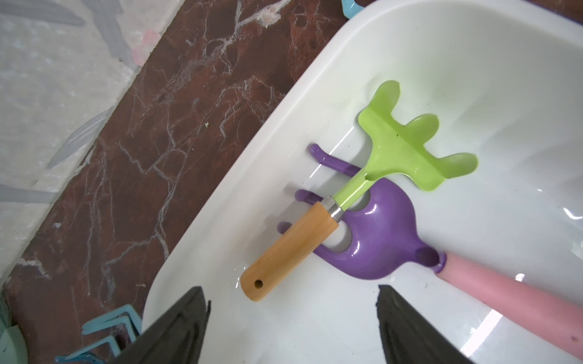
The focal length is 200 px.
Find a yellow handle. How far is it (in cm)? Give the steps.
Position in the image: (306, 234)
Opposite edges: (245, 293), (328, 213)
Apparent size = √((328 - 245)² + (293 - 213)²) = 115 px
Real size ≈ 7.8 cm
Depth = focal length · real size / apparent size = 200 · 7.8 / 115 = 13.6 cm
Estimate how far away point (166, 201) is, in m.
0.206
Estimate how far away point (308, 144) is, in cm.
13.7
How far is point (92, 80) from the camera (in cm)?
23.7
